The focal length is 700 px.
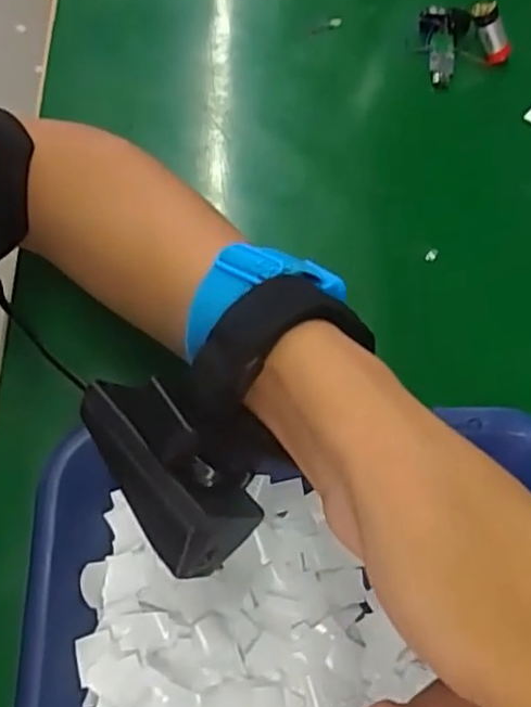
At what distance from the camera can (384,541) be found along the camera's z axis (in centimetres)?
16.8

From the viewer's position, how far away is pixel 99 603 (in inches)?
12.48

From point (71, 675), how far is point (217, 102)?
327mm

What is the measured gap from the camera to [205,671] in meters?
0.310

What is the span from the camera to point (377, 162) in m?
0.433

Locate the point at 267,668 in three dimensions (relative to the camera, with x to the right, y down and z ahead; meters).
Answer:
(0.001, 0.140, 0.312)

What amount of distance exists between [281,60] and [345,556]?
310 millimetres

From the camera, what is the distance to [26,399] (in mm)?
351

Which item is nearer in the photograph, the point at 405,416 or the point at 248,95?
the point at 405,416

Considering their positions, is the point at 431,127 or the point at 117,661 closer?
the point at 117,661

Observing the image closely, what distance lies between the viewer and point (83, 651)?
12.06 inches

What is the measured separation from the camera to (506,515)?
6.77 inches

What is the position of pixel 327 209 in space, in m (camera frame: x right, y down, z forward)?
(0.038, -0.087, 0.425)

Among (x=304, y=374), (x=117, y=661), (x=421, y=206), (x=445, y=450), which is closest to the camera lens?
(x=445, y=450)

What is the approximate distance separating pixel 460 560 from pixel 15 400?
254 mm

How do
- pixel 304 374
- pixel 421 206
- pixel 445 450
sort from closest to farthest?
pixel 445 450
pixel 304 374
pixel 421 206

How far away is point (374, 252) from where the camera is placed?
0.416 meters

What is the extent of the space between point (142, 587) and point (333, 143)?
0.912 feet

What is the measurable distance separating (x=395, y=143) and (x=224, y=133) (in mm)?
106

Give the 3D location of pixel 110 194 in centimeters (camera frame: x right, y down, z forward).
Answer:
(-5.9, -6.1, 27.4)

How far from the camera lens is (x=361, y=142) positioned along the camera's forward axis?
0.435 meters
